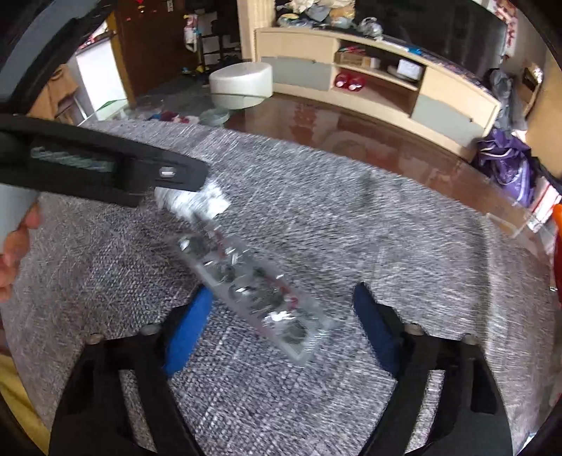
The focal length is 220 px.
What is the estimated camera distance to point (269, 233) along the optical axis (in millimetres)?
149

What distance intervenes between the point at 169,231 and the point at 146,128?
0.693ft

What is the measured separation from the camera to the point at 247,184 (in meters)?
0.175

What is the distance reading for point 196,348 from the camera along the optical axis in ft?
0.345

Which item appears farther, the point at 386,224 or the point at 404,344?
the point at 386,224

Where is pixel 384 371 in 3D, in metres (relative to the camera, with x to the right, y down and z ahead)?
(0.061, 0.083, 0.096)

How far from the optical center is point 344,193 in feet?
0.558

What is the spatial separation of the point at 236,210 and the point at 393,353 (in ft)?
0.446

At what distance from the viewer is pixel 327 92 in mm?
1072

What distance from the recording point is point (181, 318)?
7.7 centimetres

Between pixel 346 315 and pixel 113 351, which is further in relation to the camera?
pixel 346 315

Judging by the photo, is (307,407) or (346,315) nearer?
(307,407)

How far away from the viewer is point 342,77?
3.441 feet

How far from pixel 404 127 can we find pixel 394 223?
4.011ft

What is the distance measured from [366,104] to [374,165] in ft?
3.713

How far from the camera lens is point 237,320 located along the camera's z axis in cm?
11.6

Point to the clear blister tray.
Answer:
(253, 277)

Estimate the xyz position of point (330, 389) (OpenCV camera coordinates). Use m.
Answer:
(0.027, 0.087, 0.093)
